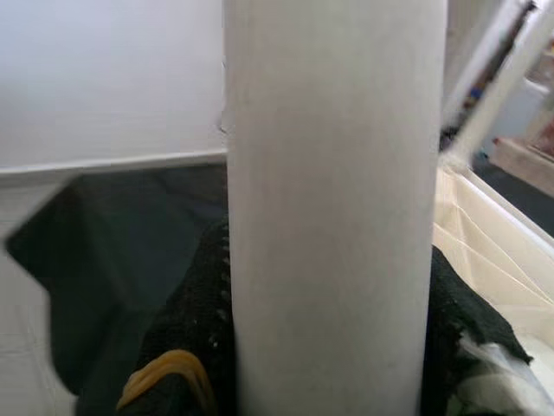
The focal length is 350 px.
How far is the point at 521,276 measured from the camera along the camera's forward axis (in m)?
0.397

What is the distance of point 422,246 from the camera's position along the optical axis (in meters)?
0.057

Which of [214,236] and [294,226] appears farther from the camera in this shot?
[214,236]

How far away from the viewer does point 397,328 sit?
5.5 centimetres

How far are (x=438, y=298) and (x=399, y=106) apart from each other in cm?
3.5

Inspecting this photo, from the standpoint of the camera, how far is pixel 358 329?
0.053 m

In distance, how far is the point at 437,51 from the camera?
2.24 inches

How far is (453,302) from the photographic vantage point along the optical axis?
60mm

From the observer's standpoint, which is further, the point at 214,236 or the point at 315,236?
the point at 214,236

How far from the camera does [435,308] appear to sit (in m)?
0.062

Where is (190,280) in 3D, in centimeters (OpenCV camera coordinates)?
(-1.6, 1.4, 6.5)

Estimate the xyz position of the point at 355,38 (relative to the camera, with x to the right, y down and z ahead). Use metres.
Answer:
(0.012, -0.025, 0.053)

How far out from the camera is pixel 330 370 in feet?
0.177

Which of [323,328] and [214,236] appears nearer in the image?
[323,328]

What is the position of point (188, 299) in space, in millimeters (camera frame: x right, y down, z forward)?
(-16, 17, 62)

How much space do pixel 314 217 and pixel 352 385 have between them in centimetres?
2.7

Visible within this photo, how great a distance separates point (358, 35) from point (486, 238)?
1.568ft

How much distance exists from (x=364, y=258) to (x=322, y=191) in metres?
0.012

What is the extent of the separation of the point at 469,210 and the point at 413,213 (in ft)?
1.649

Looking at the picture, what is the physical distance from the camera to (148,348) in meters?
0.056

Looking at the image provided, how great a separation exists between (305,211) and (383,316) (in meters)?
0.021
